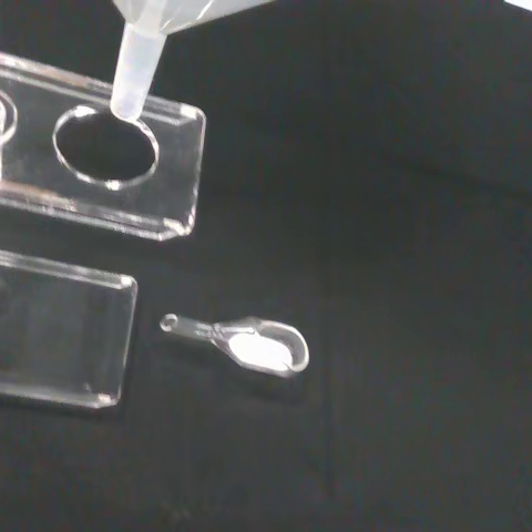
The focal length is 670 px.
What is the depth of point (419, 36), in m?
0.772
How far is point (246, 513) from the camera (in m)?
0.424
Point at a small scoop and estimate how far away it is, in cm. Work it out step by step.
Pixel: (264, 346)
Edge pixels: (161, 322), (308, 356)
Size in the image = √((308 - 161)² + (356 - 322)²) = 151 px
Actual size ≈ 10.8 cm
Depth = focal length · actual size / size in the image = 670 · 10.8 / 151 = 47.9 cm
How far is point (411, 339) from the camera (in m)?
0.538
